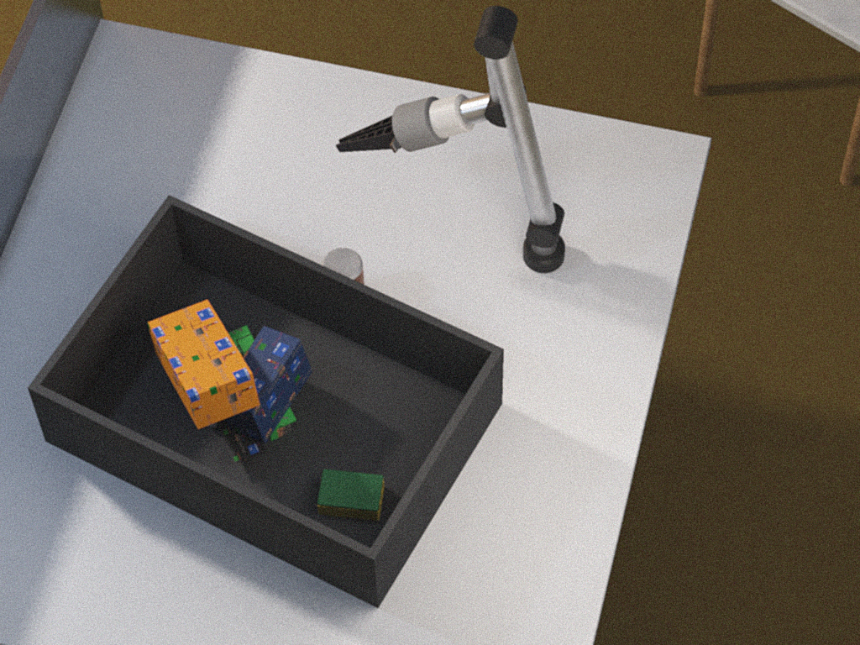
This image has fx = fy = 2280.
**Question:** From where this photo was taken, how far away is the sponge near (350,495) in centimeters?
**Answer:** Its depth is about 347 cm.

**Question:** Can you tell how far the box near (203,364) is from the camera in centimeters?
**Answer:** About 344 cm from the camera.

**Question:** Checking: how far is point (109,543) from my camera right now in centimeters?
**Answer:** Its depth is about 348 cm.

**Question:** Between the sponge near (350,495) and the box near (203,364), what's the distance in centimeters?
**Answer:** Estimated: 30 cm.

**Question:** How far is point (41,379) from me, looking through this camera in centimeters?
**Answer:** About 343 cm.

